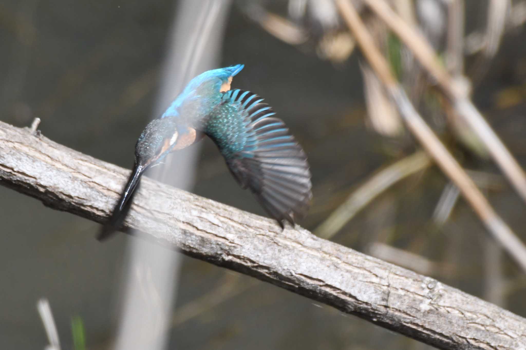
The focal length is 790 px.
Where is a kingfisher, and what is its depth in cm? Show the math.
Pixel: (234, 141)
Endpoints: (144, 129), (307, 163)
Size in the image = √((307 − 144)² + (163 − 129)²) = 167 px
Actual size ≈ 9.3 cm
Distance from the camera = focal length × actual size ÷ size in the image = 790 × 9.3 ÷ 167 = 44.0 cm
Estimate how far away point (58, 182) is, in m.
0.448
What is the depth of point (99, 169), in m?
0.462
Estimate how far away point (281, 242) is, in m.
0.474
